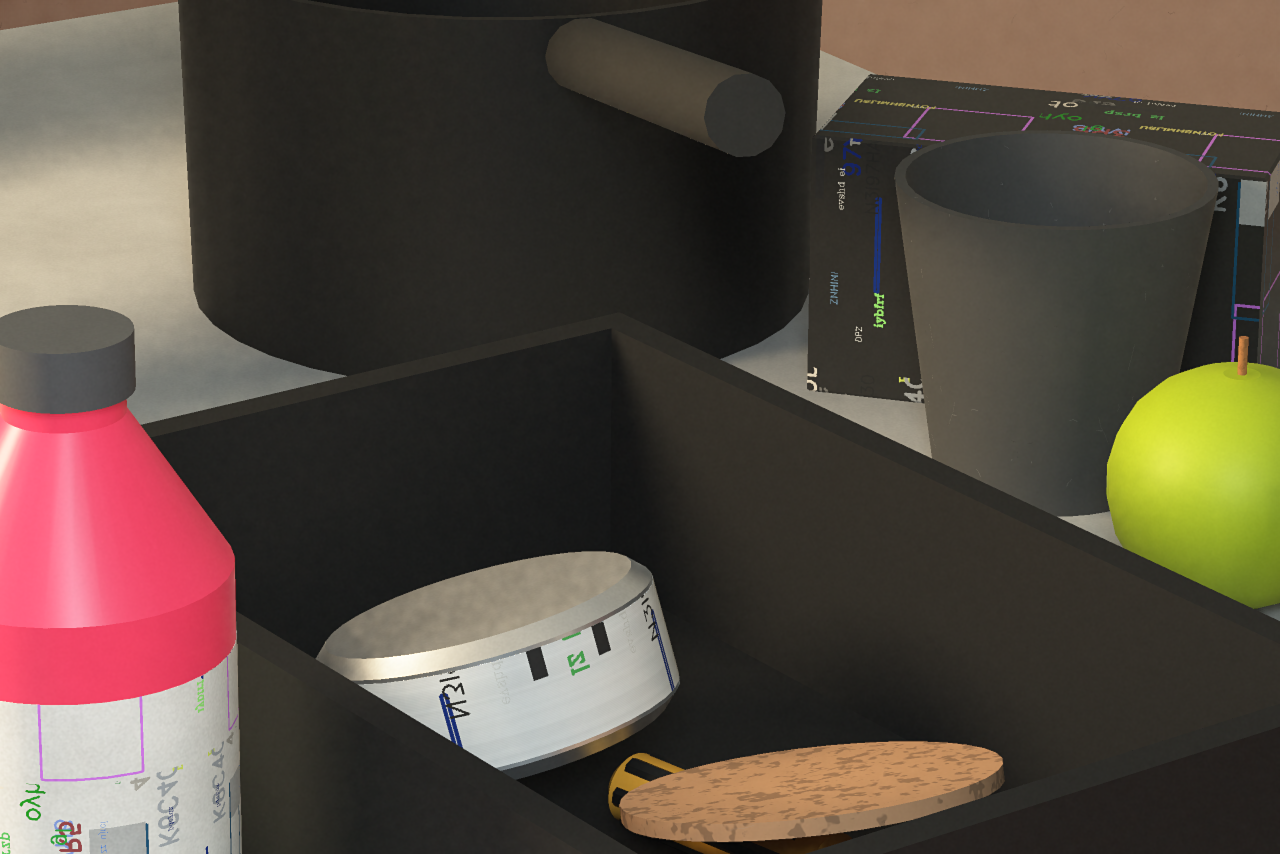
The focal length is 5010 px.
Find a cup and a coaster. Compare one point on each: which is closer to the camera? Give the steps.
Cup: at (1048, 298), depth ≈ 136.7 cm
Coaster: at (811, 791), depth ≈ 113.5 cm
Depths: 113.5 < 136.7
Closer to the camera: coaster
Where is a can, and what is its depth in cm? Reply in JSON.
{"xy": [520, 658], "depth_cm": 117.5}
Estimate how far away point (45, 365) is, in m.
1.018
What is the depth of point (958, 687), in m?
1.229
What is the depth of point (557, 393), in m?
1.317
